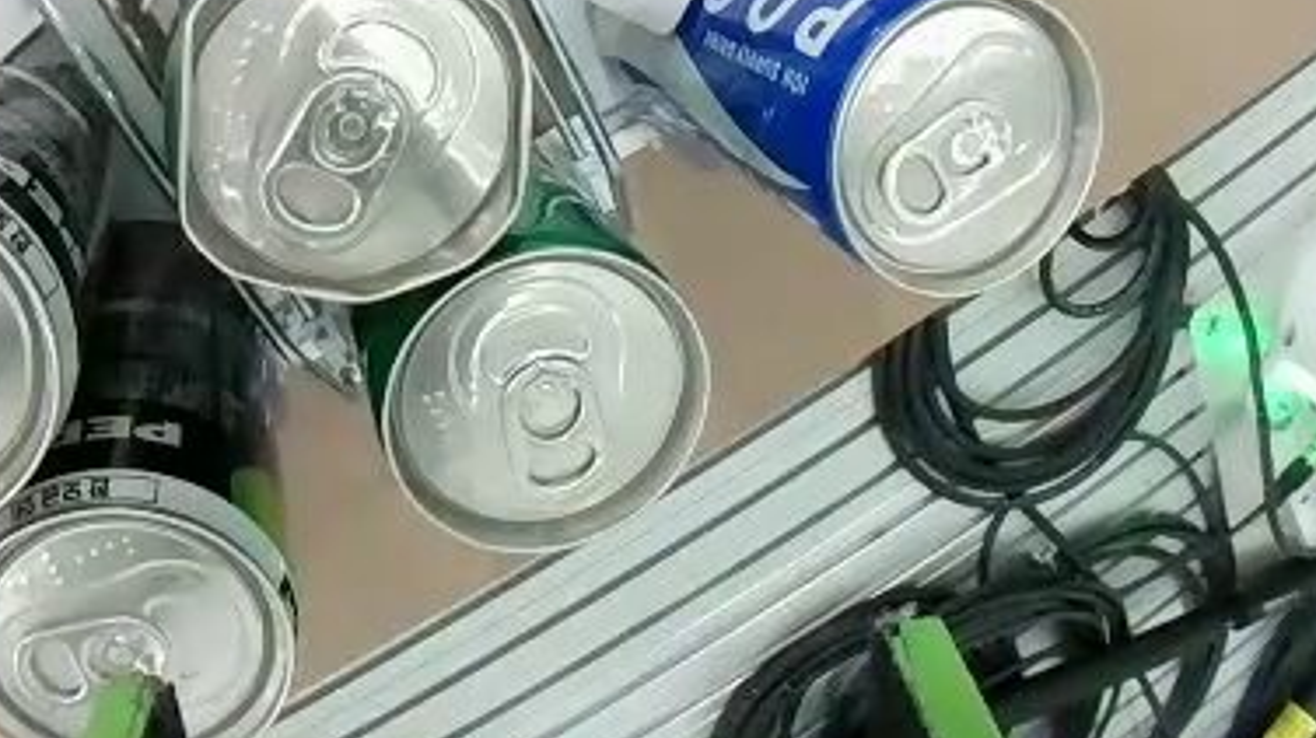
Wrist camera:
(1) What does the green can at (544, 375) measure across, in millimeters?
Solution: 49
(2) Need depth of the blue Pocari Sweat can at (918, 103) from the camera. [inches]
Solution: 7.4
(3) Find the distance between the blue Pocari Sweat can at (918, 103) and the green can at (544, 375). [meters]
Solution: 0.071
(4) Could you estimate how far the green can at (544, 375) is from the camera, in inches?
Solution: 7.4
